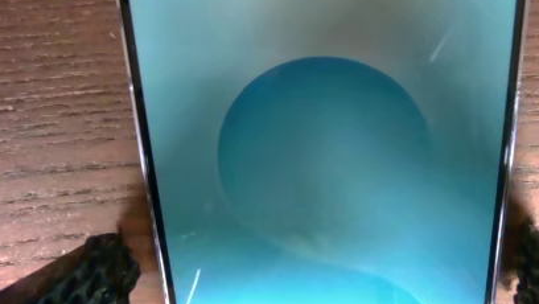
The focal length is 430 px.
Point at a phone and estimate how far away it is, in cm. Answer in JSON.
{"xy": [323, 5], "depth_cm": 7.7}
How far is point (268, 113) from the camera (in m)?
0.082
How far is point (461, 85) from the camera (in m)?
0.081
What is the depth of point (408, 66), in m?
0.080
